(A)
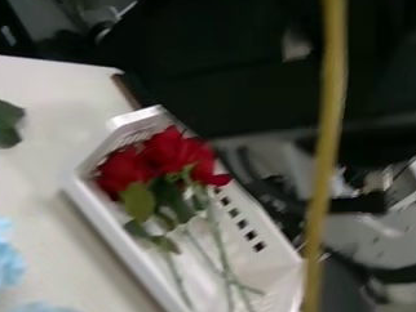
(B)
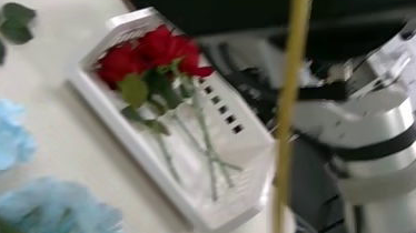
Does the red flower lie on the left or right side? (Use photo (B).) left
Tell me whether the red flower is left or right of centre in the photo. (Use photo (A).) left
